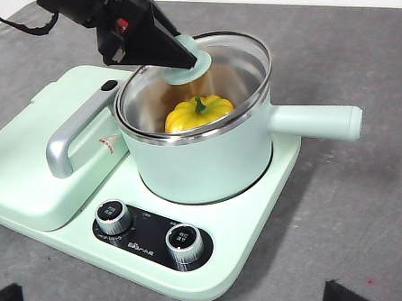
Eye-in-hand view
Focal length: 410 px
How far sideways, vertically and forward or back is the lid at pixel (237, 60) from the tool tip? right: 6.8 centimetres / up: 5.3 centimetres / forward: 34.3 centimetres
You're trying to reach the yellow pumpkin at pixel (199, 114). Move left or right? right
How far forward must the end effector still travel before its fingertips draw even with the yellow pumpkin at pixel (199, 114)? roughly 33.3 centimetres
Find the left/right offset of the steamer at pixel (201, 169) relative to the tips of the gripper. right: 2.7 centimetres
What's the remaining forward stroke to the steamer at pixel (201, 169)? roughly 26.1 centimetres
